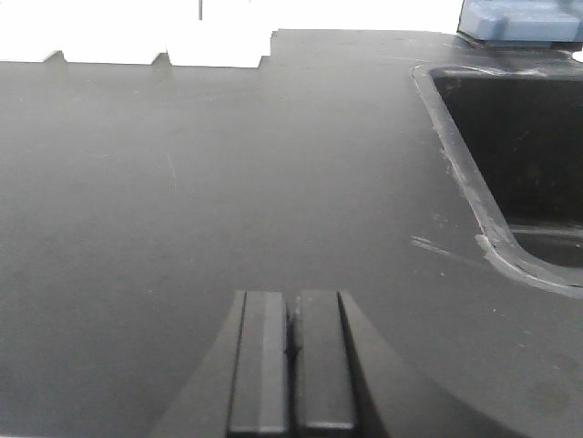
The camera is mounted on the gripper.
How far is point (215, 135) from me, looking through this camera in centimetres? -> 49.0
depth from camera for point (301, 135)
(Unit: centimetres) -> 49.4
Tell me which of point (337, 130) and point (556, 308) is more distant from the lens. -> point (337, 130)
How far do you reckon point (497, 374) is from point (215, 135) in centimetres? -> 35.2
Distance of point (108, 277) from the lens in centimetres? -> 31.0
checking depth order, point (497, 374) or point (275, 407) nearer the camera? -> point (275, 407)
